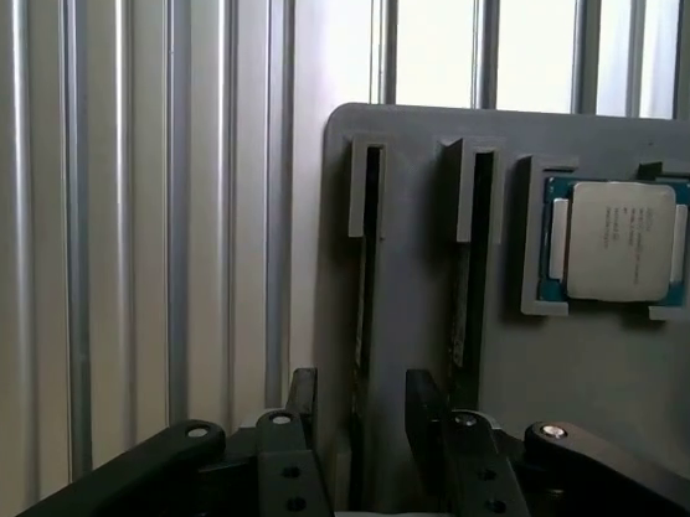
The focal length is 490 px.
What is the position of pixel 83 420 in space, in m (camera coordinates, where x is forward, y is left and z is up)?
(0.195, 0.106, -0.066)

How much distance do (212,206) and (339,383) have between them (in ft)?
0.28

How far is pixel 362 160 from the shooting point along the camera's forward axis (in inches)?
6.38

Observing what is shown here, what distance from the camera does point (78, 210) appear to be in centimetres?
19.0

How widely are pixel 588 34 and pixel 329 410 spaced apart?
0.591ft

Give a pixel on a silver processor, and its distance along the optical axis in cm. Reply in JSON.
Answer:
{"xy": [621, 238], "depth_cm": 17.5}

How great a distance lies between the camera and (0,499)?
7.68 inches

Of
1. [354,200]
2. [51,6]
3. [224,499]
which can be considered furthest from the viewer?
[51,6]

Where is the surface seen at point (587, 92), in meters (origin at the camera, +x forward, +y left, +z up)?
(0.193, -0.096, 0.066)

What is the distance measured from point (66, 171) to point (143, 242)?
0.137ft

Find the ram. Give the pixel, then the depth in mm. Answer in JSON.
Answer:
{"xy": [359, 299], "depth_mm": 184}

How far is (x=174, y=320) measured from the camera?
19.3cm

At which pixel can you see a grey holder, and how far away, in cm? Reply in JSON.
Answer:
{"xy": [415, 167], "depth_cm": 18.5}

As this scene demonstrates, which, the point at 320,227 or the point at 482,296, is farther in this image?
the point at 320,227

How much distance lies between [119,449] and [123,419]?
0.040 ft

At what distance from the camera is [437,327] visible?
0.19 meters

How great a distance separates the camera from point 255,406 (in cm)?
19.5

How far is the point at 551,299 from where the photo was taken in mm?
179

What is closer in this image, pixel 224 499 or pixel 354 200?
pixel 224 499

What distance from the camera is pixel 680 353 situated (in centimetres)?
19.4
